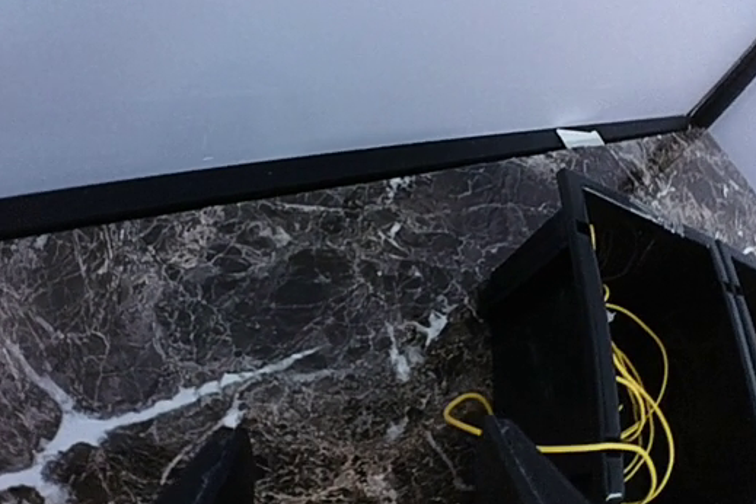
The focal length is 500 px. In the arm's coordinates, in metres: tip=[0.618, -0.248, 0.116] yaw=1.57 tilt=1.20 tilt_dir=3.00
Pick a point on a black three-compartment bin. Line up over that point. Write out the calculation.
Black three-compartment bin: pixel (663, 273)
Going straight down, the gripper lands at: (280, 499)
Offset right in the picture ≈ 0.194 m
Offset up in the picture ≈ 0.104 m
Picture right, in the arm's axes = (cos(yaw), sin(yaw)) = (cos(1.57), sin(1.57)) = (0.001, 1.000)
Picture up, in the arm's axes = (-sin(yaw), cos(yaw)) = (-1.000, 0.001)
Move = offset right × picture right + offset up × picture up = 0.194 × (0.001, 1.000) + 0.104 × (-1.000, 0.001) = (-0.104, 0.194) m
Goal = tip + move = (0.618, -0.248) + (-0.104, 0.194) = (0.514, -0.054) m
Length of the move = √((-0.104)² + 0.194²) = 0.220 m
Lined up before the move (within 0.02 m)? 0.220 ≥ 0.02, so no
